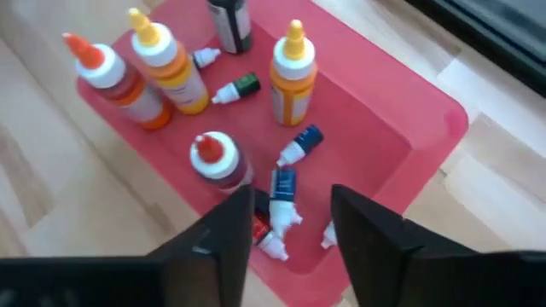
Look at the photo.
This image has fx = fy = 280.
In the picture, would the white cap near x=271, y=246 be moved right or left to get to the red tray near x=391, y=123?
right
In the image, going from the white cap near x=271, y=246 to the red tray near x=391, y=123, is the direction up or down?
up
